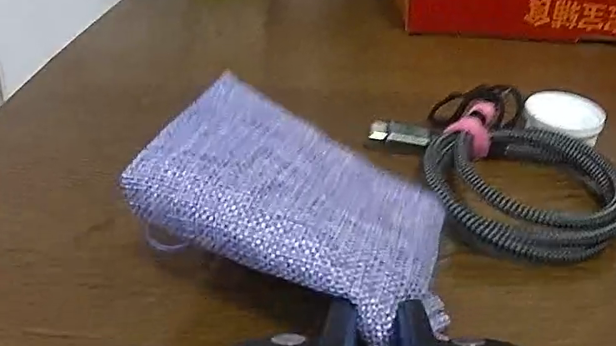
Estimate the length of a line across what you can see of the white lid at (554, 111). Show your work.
Physical size ≈ 4.3 cm
Endpoints: (525, 103), (604, 126)
Apparent size = √((604 − 525)² + (126 − 103)²) = 82 px
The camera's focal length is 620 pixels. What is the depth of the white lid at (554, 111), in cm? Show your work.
Distance = focal length × physical size / apparent size = 620 × 4.3 / 82 = 32.5 cm
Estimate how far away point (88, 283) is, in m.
0.204
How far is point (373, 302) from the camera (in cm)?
15.4
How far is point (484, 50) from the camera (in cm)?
43.4
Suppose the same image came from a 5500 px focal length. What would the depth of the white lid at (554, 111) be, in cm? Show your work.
Distance = focal length × physical size / apparent size = 5500 × 4.3 / 82 = 288.4 cm
